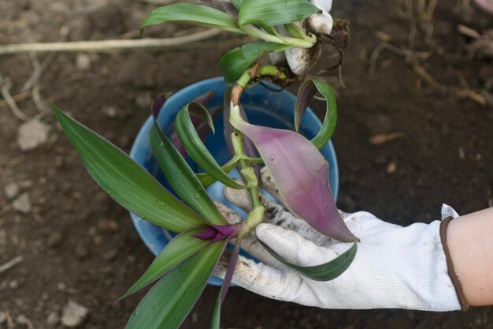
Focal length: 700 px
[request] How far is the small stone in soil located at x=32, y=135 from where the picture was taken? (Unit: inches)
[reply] 31.6 inches
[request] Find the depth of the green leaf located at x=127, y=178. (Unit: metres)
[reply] 0.575 metres
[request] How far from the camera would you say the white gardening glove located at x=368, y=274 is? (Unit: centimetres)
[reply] 59.4 centimetres
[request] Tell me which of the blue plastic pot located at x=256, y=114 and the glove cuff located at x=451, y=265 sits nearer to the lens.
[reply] the glove cuff
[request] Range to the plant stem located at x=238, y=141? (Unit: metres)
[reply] 0.617 metres
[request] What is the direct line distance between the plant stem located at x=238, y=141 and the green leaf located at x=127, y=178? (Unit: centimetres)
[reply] 10.4 centimetres
